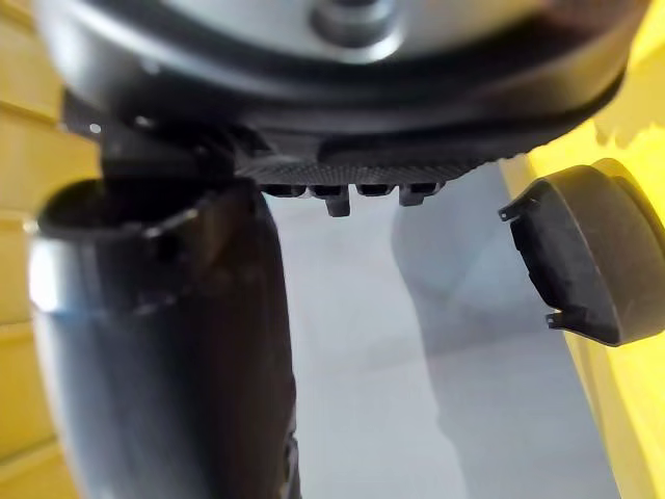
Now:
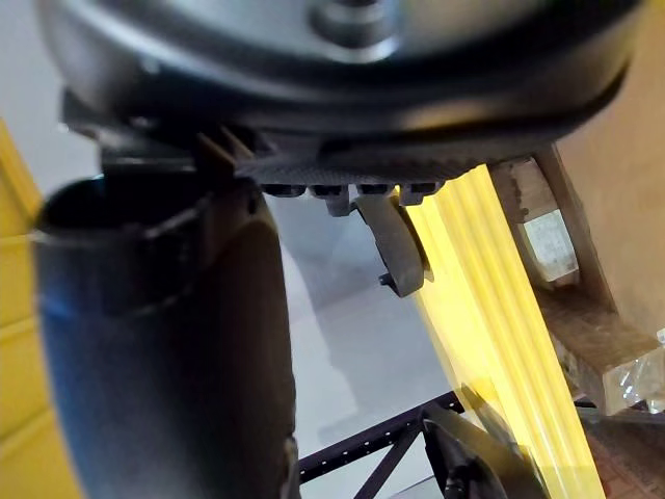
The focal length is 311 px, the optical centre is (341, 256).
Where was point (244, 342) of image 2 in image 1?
on the gripper
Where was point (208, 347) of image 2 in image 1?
on the gripper
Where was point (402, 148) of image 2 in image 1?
on the gripper
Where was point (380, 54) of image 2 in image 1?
moved
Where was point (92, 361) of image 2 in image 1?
on the gripper
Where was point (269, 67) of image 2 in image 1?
on the gripper
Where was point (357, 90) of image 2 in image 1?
on the gripper
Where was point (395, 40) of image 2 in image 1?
moved
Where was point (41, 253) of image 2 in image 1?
on the gripper
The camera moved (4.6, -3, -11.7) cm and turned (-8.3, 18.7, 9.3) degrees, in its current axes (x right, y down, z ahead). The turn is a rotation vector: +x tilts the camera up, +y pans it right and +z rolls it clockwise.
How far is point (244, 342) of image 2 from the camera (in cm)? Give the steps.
Match in image 1: it moves with the camera, so can't triangulate
Estimated depth ≈ 5.2 cm
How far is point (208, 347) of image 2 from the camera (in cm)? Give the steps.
Match in image 1: it moves with the camera, so can't triangulate
Estimated depth ≈ 4.4 cm
